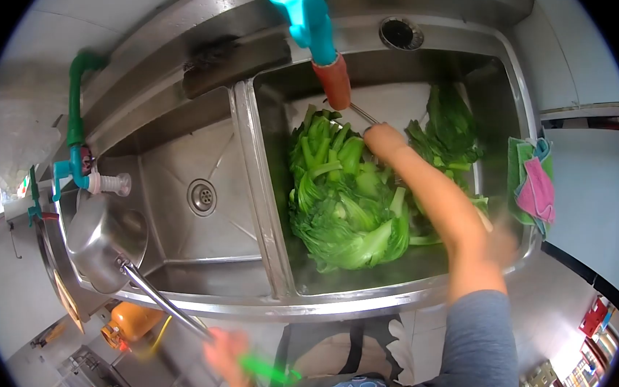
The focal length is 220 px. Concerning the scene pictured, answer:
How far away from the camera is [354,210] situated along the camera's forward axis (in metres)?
0.435

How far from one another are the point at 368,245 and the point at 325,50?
34.8cm

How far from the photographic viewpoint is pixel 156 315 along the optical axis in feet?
4.297

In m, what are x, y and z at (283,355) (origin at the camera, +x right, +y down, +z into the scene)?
(-0.067, 0.431, 0.478)

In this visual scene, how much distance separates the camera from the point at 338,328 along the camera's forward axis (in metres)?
0.501

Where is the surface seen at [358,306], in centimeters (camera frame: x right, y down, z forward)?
(9.3, 21.0, 37.2)

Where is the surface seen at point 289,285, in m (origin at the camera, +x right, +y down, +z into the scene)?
(-0.037, 0.171, 0.390)

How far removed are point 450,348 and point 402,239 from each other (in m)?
0.298

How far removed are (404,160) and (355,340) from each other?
1.303 ft

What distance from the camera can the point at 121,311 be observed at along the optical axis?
3.497 feet

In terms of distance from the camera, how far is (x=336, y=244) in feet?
1.398

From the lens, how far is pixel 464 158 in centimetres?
48.0

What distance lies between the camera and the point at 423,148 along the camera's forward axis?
488mm

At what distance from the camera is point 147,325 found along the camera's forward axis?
1208 mm

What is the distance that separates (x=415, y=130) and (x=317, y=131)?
0.244m

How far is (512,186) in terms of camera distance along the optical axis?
338 mm
